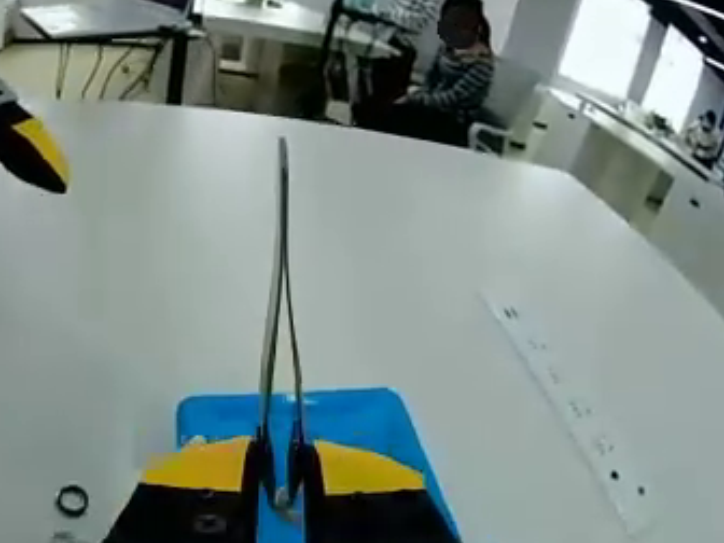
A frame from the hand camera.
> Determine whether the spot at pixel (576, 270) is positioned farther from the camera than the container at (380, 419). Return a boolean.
true
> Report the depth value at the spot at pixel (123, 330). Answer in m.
0.285 metres
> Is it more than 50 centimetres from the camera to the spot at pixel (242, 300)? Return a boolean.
false
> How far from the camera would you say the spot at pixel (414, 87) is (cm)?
224.4 centimetres
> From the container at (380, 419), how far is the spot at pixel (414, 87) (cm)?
226.3 centimetres
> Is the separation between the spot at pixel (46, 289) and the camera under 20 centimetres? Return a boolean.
false
